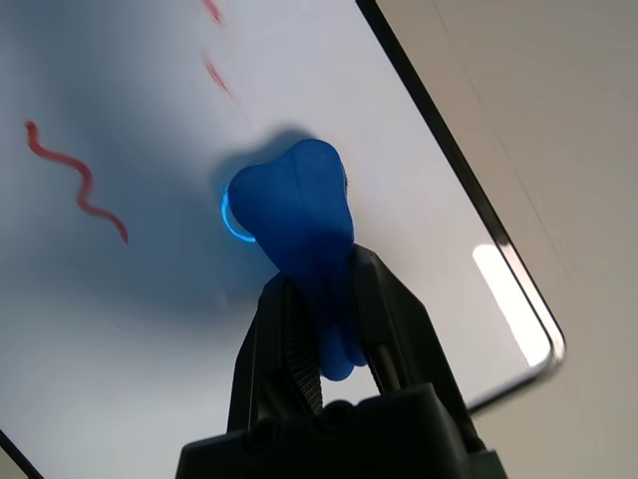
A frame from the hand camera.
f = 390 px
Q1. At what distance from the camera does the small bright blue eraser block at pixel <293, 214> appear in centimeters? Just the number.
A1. 12

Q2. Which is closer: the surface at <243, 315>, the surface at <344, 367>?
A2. surface at <344, 367>

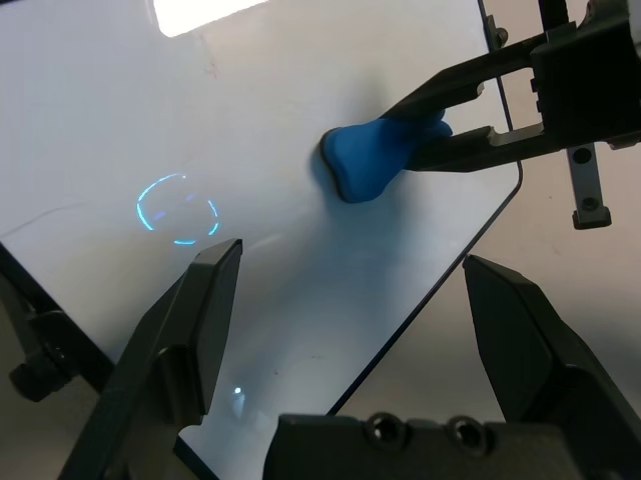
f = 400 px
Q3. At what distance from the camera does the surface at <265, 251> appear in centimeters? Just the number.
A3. 18

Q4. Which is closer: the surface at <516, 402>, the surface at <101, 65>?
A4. surface at <516, 402>

